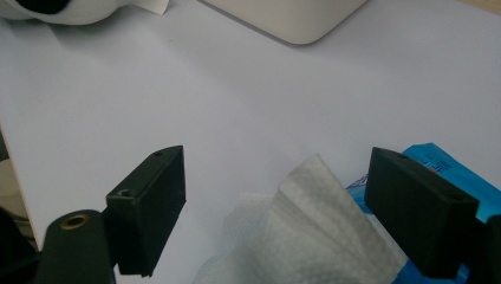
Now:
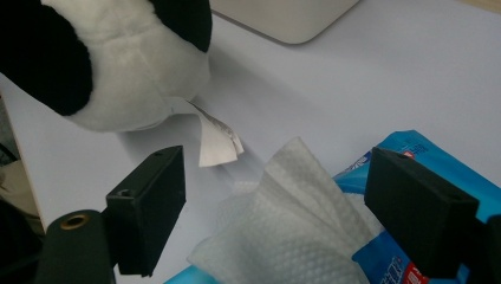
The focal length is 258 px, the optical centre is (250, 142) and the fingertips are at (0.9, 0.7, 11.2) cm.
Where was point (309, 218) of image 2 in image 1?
[328, 243]
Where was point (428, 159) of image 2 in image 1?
[452, 177]
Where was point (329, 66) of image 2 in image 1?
[335, 70]
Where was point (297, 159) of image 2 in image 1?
[316, 178]
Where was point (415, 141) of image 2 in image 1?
[436, 157]
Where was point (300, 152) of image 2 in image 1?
[320, 171]
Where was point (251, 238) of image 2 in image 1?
[263, 263]
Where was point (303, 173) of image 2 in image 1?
[322, 194]
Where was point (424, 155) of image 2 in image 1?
[448, 173]
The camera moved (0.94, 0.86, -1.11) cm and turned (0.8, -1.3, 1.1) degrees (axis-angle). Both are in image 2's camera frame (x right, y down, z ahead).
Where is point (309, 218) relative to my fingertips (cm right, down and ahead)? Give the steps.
In image 1: (328, 243)
Lens distortion: small
Without the rotation = (328, 243) rotated by (-0.8, 1.3, -1.1) degrees = (337, 246)
Shift in x = 337 - 309 = 28 px
Pixels from centre = 337 - 250 = 87 px
Depth = (focal length * move right - pixels from centre * move ahead) / shift = (258 * 0.94 - 87 * (-1.11)) / 28 = (242.52 - (-96.57)) / 28 = 339.09 / 28 = 12.1 cm
Right of the camera = (x - centre x) * depth / focal length = (309 - 250) * 12.1 / 258 = 2.8 cm
Down from the camera = (y - centre y) * depth / focal length = (218 - 142) * 12.1 / 258 = 3.6 cm
Offset = (right, down, depth) - fingertips = (2.8, 3.6, 12.1) - (0.9, 0.7, 11.2) = (1.9, 2.9, 0.9) cm
Would closing now pinch that exact spot? no
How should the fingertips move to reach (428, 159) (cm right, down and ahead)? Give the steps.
In image 1: (452, 177)
Lens distortion: small
Without the rotation = (452, 177) rotated by (-0.8, 1.3, -1.1) degrees = (463, 177)
Shift in x = 463 - 428 = 35 px
Pixels from centre = 463 - 250 = 213 px
Depth = (focal length * move right - pixels from centre * move ahead) / shift = (258 * 0.94 - 213 * (-1.11)) / 35 = (242.52 - (-236.43)) / 35 = 478.95 / 35 = 13.7 cm
Right of the camera = (x - centre x) * depth / focal length = (428 - 250) * 13.7 / 258 = 9.5 cm
Down from the camera = (y - centre y) * depth / focal length = (159 - 142) * 13.7 / 258 = 0.9 cm
Offset = (right, down, depth) - fingertips = (9.5, 0.9, 13.7) - (0.9, 0.7, 11.2) = (8.6, 0.2, 2.5) cm
Would closing now pinch that exact spot? no
